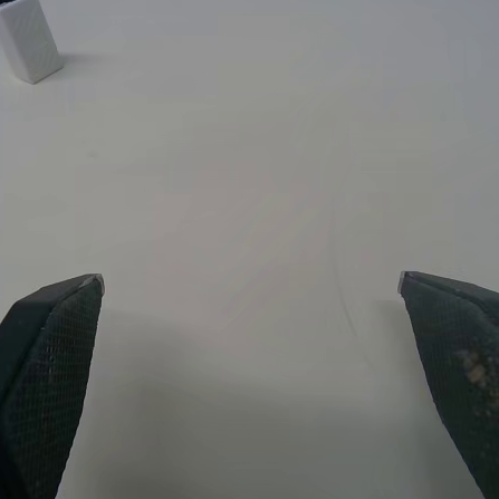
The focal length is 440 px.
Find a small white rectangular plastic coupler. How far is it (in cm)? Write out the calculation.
Pixel: (15, 15)
Edge pixels: (1, 46), (47, 25)
Span in the image = sqrt((47 - 1)**2 + (46 - 25)**2) = 51 px
Actual span ~ 2.2 cm
Distance = focal length * actual span / span in the image = 440 * 2.2 / 51 = 19.0 cm
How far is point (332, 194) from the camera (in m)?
0.143
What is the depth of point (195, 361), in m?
0.109
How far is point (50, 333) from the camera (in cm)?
7.1
